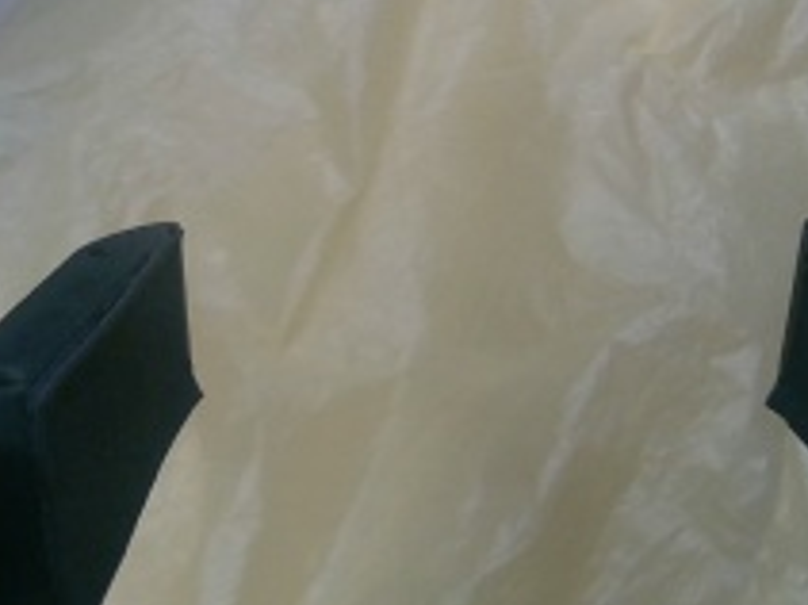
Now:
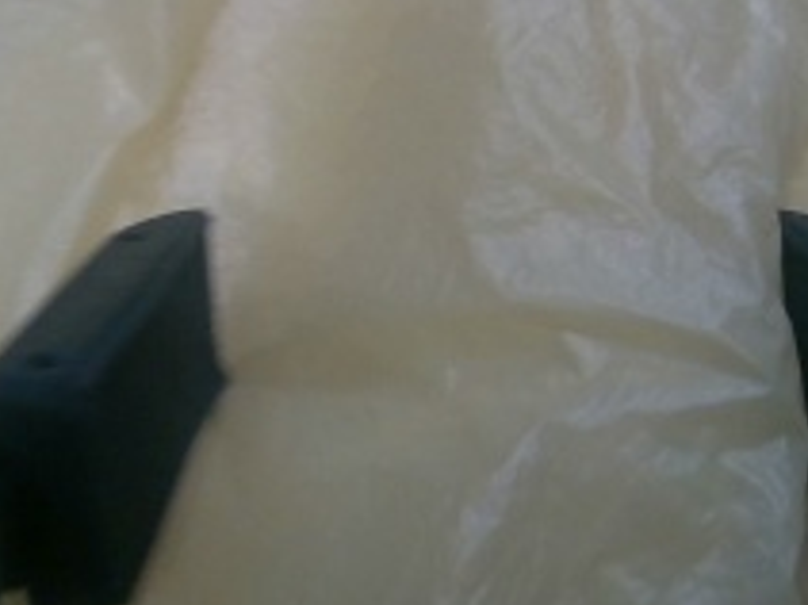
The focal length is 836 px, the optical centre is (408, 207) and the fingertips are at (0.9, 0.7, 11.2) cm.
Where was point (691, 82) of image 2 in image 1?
[685, 174]
